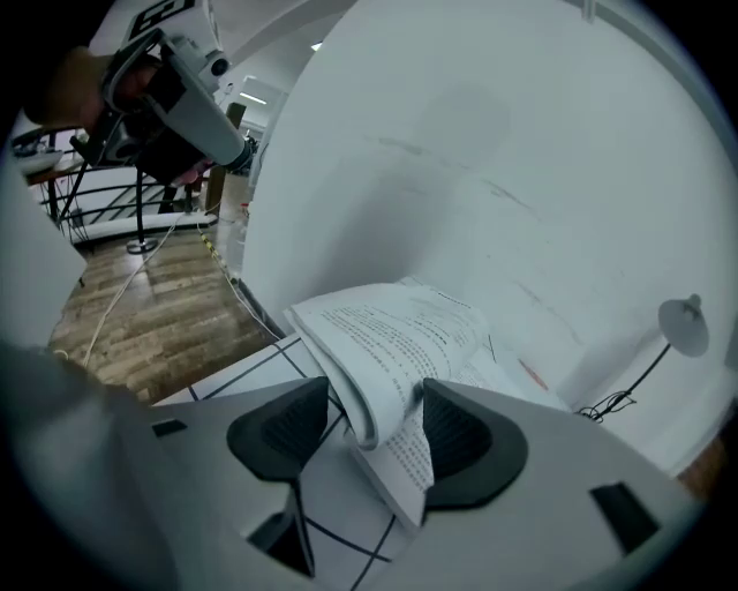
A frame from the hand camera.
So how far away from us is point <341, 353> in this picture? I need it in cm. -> 12.5
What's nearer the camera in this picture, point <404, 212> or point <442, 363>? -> point <442, 363>
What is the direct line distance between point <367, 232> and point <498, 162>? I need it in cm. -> 39.2
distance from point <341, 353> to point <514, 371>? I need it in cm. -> 38.4
